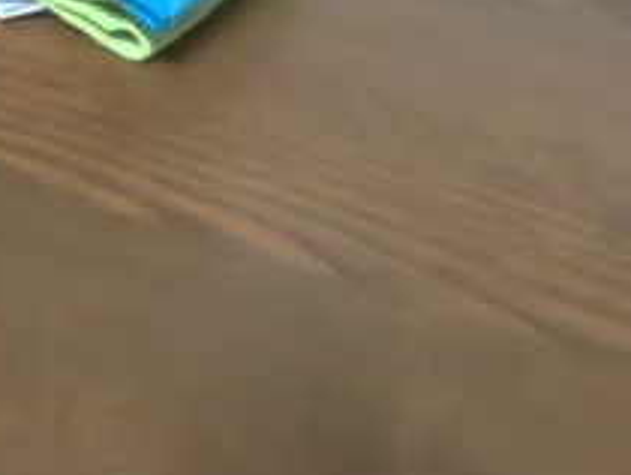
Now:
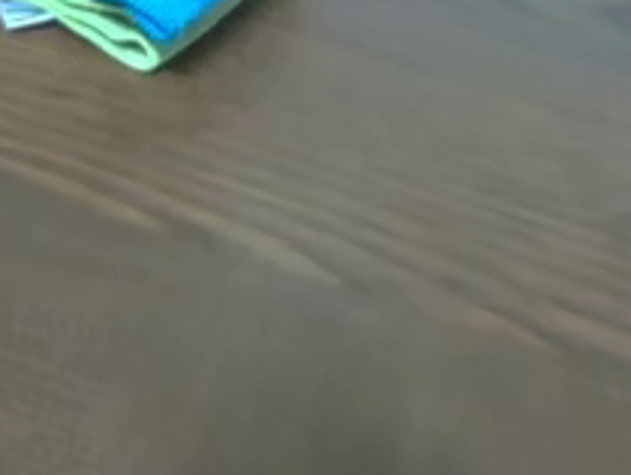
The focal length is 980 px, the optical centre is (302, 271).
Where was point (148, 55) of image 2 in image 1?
[141, 45]
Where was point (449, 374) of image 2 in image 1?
[442, 363]
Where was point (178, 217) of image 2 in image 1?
[171, 208]
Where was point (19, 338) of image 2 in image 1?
[11, 328]
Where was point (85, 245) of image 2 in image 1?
[78, 235]
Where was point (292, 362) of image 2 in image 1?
[286, 352]
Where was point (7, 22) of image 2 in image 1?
out of view
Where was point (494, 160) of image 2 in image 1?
[488, 150]
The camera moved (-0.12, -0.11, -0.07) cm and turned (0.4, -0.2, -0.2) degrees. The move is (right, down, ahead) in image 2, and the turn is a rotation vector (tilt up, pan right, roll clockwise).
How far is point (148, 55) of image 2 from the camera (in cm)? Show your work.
Match in image 1: (141, 45)
Lens distortion: small
Without the rotation = (141, 45) rotated by (-0.4, 0.2, 0.2) degrees = (146, 52)
Shift in y = 52 - 55 = -3 px, too small to triangulate
Depth by eye: about 38.3 cm
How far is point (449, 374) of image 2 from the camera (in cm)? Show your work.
Match in image 1: (442, 363)
Lens distortion: small
Without the rotation = (442, 363) rotated by (-0.4, 0.2, 0.2) degrees = (445, 370)
Shift in x = 445 - 449 = -4 px, too small to triangulate
Depth by eye: about 30.4 cm
